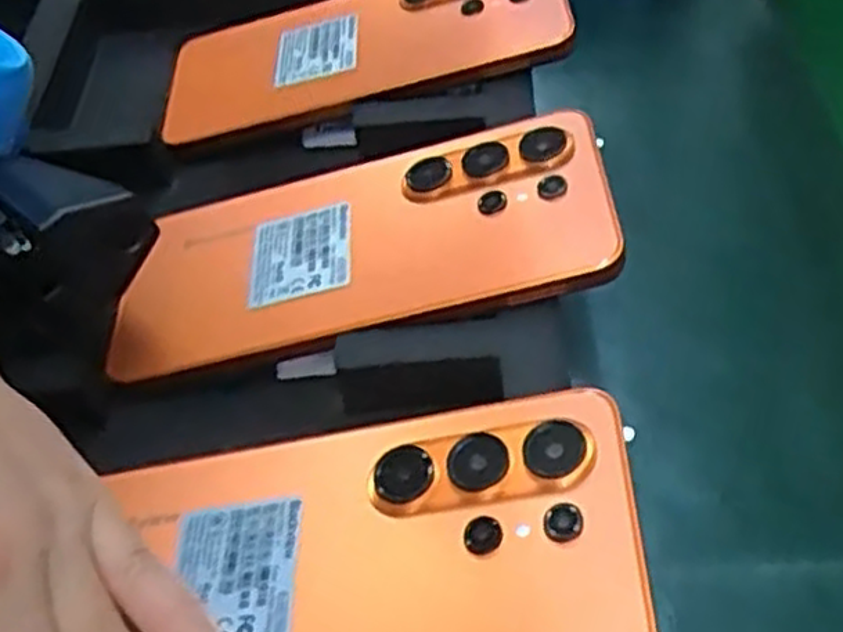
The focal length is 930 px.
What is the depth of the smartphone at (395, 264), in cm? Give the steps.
Opposite edges: (115, 319), (610, 189)
Physical size parallel to the image plane ~ 17.1 cm
Apparent size = sqrt((610 - 115)**2 + (319 - 189)**2) = 512 px
Distance from the camera = focal length * physical size / apparent size = 930 * 17.1 / 512 = 31.1 cm
